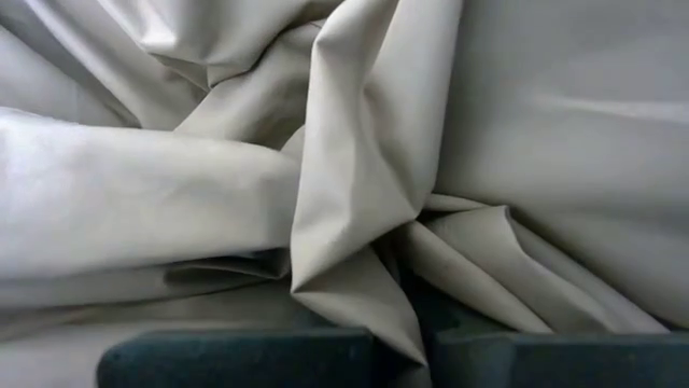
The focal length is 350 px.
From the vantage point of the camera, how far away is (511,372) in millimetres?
38

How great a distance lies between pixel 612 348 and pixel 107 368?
5.2 cm

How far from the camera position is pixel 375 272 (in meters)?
0.083

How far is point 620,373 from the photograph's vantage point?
0.036 meters

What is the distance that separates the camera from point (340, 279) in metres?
0.076

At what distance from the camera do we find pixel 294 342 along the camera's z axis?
0.034 meters

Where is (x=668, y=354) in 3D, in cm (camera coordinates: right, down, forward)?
(3.3, 1.6, 3.5)

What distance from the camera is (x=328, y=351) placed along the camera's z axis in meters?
0.035

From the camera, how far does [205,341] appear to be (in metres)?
0.034

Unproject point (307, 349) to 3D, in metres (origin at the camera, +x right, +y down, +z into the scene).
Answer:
(-0.004, 0.015, 0.035)

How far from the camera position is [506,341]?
38 millimetres

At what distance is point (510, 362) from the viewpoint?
3.8 centimetres

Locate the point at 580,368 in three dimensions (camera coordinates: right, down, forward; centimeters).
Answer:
(2.4, 1.8, 3.6)
